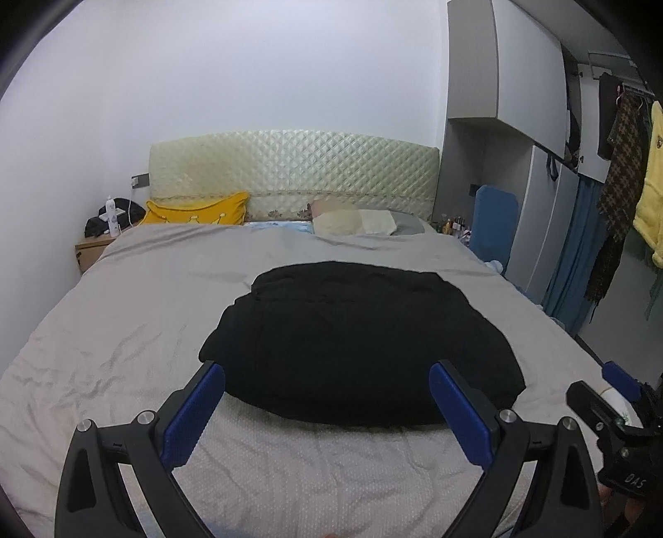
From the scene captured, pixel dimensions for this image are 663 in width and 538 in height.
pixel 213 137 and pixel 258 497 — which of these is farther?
pixel 213 137

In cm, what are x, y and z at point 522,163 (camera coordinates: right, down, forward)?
(114.9, -74.4, 104.8)

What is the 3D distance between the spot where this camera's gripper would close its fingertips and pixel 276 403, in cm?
22.8

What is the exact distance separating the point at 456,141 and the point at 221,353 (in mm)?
1723

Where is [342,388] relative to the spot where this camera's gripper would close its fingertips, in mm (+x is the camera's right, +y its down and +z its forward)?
(18, 95, 184)

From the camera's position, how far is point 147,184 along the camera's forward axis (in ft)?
4.00

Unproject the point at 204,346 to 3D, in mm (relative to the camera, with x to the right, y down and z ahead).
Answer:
(-180, 84, 335)

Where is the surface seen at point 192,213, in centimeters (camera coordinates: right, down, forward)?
(-70.5, -39.1, 114.3)

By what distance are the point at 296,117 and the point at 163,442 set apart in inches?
60.19

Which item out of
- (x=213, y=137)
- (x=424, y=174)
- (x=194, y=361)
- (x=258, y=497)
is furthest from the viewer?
(x=424, y=174)

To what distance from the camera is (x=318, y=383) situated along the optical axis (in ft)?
1.03

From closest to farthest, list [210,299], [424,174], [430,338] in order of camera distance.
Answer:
[430,338] → [210,299] → [424,174]

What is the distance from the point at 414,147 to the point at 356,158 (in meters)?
0.37

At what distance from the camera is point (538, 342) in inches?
21.33

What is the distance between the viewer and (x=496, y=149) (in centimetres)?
123.4

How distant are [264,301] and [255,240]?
0.63m

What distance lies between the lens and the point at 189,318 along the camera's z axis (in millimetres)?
553

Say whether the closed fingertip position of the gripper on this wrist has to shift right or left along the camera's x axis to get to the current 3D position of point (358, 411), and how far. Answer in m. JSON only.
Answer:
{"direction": "right", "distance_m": 0.041}

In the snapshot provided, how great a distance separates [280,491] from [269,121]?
1.55 metres

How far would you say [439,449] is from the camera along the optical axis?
1.047 feet

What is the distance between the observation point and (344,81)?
43.91 inches

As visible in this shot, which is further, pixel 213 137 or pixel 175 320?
pixel 213 137

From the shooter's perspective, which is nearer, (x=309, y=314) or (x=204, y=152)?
(x=309, y=314)

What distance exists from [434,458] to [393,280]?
1.105ft

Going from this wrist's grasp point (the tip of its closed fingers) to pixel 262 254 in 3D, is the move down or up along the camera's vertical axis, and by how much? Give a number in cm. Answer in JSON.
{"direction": "up", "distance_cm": 15.5}

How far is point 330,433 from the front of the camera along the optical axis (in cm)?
35.2

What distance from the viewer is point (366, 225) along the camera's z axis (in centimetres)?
118.6
